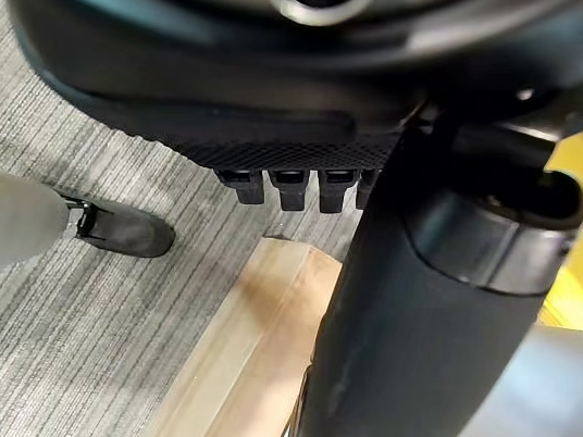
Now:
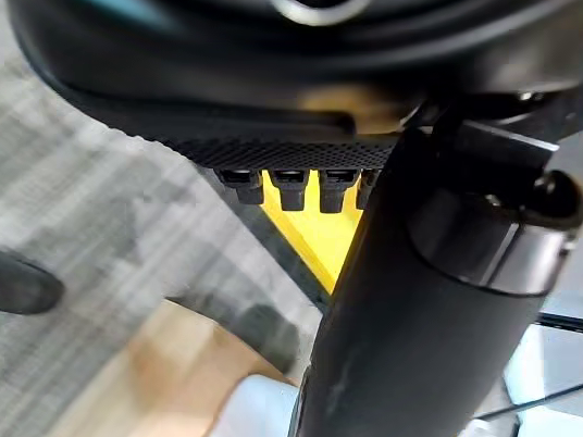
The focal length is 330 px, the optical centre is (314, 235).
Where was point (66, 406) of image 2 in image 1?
[196, 338]
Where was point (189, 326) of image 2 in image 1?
[290, 256]
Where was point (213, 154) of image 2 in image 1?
on the gripper
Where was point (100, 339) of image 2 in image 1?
[213, 278]
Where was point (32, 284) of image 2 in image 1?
[147, 228]
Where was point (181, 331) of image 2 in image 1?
[281, 262]
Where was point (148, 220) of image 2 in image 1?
hidden
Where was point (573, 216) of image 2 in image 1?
on the gripper
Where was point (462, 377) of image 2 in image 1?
on the gripper
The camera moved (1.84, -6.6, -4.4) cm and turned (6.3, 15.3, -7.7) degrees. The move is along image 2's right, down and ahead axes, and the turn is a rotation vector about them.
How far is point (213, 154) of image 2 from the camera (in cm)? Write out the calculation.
Same point in image 1: it moves with the camera, so can't triangulate
Estimated depth ≈ 9.1 cm
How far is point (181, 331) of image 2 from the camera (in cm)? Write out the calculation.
Same point in image 1: (281, 262)
Lens distortion: small
Corrected for the turn = (281, 262) rotated by (-6.3, -15.3, 7.7) degrees = (180, 291)
Parallax in y = 291 - 331 = -40 px
Pixels from centre = 291 - 235 = 56 px
Depth = (focal length · move down - pixels from centre · move ahead) / parallax = (330 · (-6.6) - 56 · (-4.4)) / (-40) = (-2178 - (-246.4)) / (-40) = -1931.6 / (-40) = 48.3 cm
